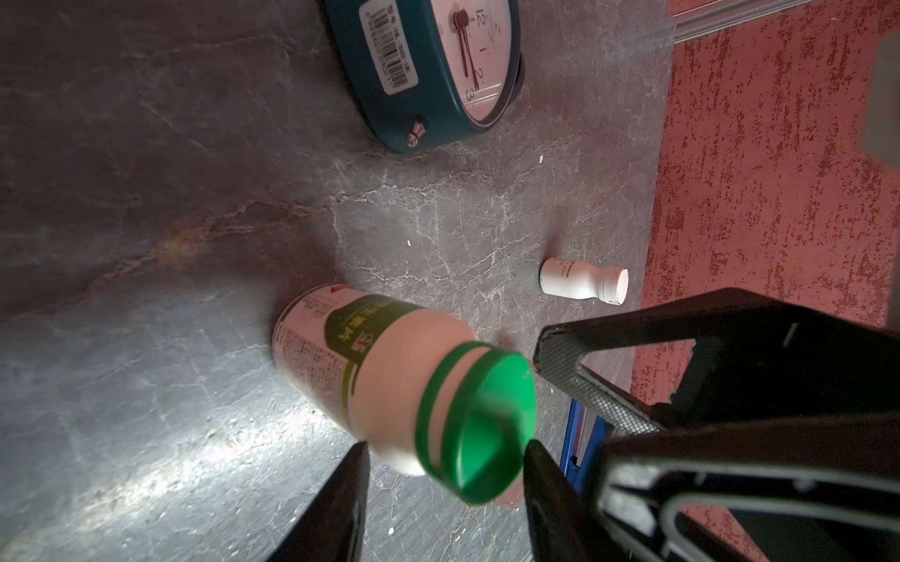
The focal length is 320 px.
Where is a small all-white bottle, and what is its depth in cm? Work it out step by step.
Position in the image: (581, 284)
Opposite edges: (580, 299), (585, 262)
Size in the image = √((585 − 580)² + (299 − 262)²) = 37 px
Real size ≈ 3.3 cm
Distance = focal length × real size / size in the image = 320 × 3.3 / 37 = 28.5 cm
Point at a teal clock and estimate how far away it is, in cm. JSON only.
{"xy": [428, 73], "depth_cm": 12.4}
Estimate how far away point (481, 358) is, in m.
0.089
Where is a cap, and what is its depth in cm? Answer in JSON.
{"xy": [479, 423], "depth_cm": 8.3}
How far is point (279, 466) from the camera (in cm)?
15.4
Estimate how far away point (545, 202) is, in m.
0.311
